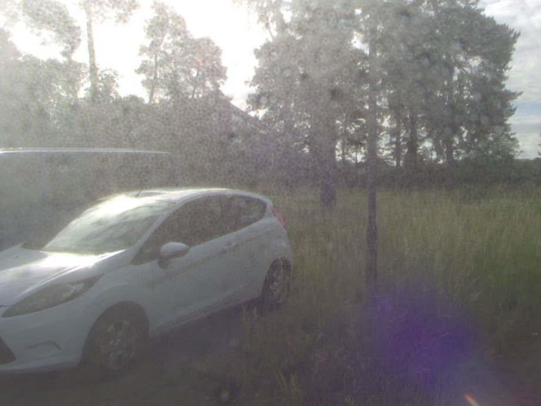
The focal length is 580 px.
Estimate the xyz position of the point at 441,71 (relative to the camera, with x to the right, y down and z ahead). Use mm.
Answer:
(15291, -11273, 50060)

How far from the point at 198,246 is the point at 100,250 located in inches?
41.0

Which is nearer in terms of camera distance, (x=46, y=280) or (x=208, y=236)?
(x=46, y=280)

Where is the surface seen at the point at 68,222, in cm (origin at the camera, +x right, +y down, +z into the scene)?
(-207, 18, 612)

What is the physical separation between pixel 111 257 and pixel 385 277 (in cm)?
243

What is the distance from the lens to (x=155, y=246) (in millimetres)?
5198

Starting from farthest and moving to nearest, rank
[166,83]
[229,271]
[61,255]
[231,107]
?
1. [166,83]
2. [231,107]
3. [229,271]
4. [61,255]

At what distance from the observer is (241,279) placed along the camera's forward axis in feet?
20.4

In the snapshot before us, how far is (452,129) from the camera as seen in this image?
46.5 metres

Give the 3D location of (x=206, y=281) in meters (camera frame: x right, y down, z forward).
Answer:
(-0.62, 0.74, 5.72)

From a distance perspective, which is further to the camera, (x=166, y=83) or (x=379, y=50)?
(x=166, y=83)

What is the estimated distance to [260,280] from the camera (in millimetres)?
6565

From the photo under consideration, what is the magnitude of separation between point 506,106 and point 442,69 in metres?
8.82

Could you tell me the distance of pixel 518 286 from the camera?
22.1ft

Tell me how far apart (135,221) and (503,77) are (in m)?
45.2

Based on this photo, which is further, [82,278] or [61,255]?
[61,255]

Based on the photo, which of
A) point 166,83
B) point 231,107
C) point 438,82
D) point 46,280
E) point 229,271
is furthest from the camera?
point 166,83

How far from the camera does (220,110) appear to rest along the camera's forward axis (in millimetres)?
63899

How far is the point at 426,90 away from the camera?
4416 cm

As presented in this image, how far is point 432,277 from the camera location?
517 cm

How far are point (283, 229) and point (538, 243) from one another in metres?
3.11

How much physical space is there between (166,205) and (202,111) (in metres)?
60.3

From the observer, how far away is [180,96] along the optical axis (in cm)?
6641
